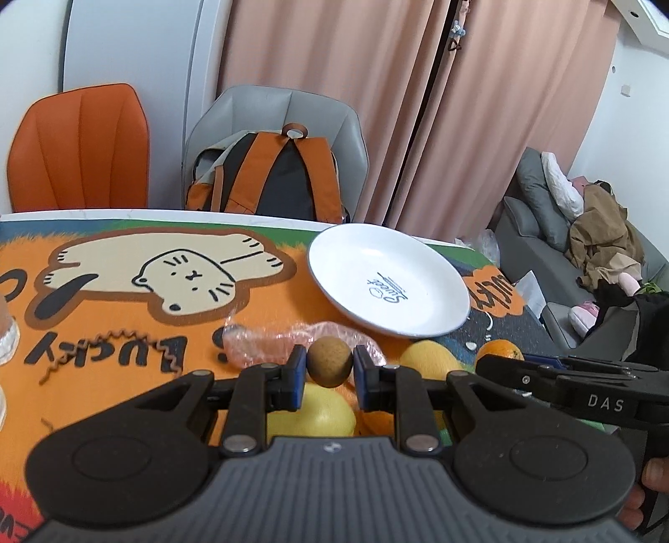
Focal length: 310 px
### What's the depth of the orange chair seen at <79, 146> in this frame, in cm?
It's 63.4 cm away.

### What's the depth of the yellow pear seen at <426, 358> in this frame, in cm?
It's 24.9 cm away.

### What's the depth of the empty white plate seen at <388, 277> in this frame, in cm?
It's 40.7 cm away.

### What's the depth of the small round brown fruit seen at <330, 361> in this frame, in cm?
It's 12.2 cm away.

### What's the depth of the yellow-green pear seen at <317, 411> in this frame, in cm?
It's 18.7 cm away.

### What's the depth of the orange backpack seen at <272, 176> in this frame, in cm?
It's 65.7 cm away.

